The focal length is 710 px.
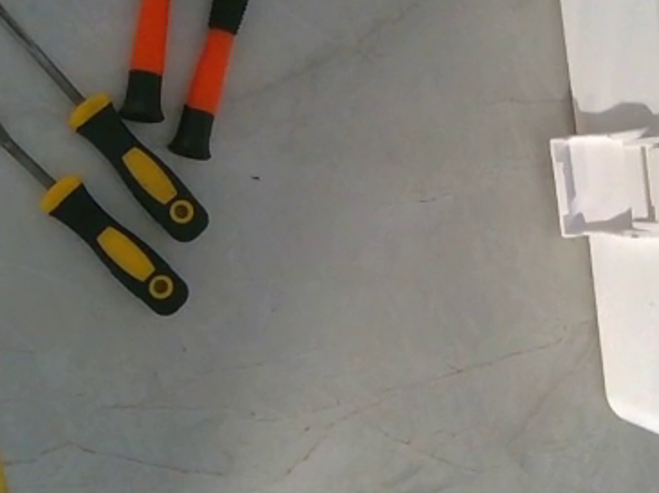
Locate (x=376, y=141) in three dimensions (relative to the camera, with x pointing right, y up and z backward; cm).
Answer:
(2.0, 4.5, -30.2)

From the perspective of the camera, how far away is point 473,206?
12.76 inches

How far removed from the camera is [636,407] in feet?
1.115

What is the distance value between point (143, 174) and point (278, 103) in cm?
6.4

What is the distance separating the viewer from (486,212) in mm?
327

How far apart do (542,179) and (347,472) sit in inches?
6.42

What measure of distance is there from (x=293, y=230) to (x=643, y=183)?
5.93 inches

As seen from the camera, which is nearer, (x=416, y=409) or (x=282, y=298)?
(x=282, y=298)

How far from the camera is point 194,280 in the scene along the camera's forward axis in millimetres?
275

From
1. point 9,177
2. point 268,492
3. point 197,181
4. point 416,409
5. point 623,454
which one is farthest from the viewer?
point 623,454

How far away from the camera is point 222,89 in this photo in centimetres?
27.5

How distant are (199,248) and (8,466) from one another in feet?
0.329

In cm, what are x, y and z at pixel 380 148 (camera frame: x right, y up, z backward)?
(2.2, 4.2, -30.3)

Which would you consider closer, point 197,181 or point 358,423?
point 197,181

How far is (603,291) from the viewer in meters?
0.345

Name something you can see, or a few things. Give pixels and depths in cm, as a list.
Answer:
- screwdrivers (221, 29): 26.4 cm

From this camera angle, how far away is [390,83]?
30.3 cm

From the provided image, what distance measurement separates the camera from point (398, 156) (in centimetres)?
30.7
